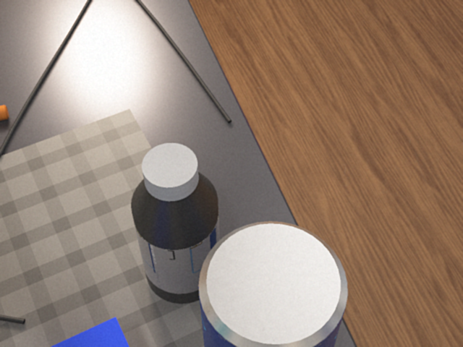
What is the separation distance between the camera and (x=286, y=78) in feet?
4.809

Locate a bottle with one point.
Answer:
[174,221]

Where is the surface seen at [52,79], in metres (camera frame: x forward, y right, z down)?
(0.576, -0.148, -0.078)

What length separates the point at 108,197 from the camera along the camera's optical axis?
505 millimetres

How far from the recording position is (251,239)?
35.6 cm

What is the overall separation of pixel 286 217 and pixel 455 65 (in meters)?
1.115

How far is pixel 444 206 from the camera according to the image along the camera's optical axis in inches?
50.13

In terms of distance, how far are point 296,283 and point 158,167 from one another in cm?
9.7

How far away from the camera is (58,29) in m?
0.611

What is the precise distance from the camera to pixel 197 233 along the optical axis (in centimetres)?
39.1

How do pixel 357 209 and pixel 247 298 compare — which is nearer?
pixel 247 298

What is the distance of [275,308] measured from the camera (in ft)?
1.095

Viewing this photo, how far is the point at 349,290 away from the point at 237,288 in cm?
86.9

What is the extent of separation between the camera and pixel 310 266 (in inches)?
13.66

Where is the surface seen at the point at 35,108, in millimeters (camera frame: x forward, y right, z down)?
(557, -157, -52)

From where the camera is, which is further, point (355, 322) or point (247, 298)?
point (355, 322)

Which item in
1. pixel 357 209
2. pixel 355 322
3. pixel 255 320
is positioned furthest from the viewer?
pixel 357 209
